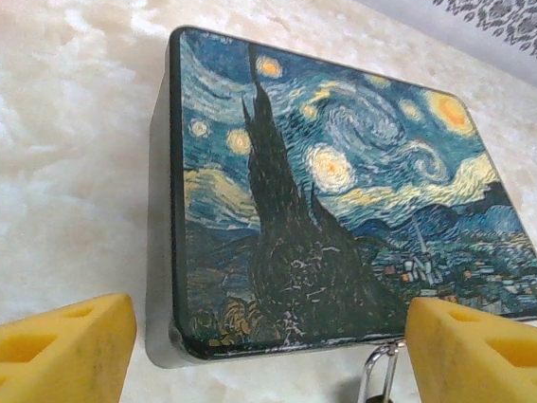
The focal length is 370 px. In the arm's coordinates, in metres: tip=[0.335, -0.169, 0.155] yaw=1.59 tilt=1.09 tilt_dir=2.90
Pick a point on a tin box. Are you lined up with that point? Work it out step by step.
Tin box: pixel (331, 194)
Spot straight below the gripper: (201, 347)
Offset right in the image ~ 0.062 m
Offset up in the image ~ 0.079 m
Image right, in the arm's axes = (cos(yaw), sin(yaw)) = (cos(1.59), sin(1.59)) = (-0.019, 1.000)
Image up, in the arm's axes = (-sin(yaw), cos(yaw)) = (-1.000, -0.019)
Move = offset right * image right + offset up * image up = 0.062 * (-0.019, 1.000) + 0.079 * (-1.000, -0.019) = (-0.080, 0.060) m
Target = tip + move = (0.335, -0.169) + (-0.080, 0.060) = (0.255, -0.109) m
Length of the move = sqrt((-0.080)**2 + 0.060**2) = 0.100 m
Lined up (within 0.02 m)? 0.100 >= 0.02, so no
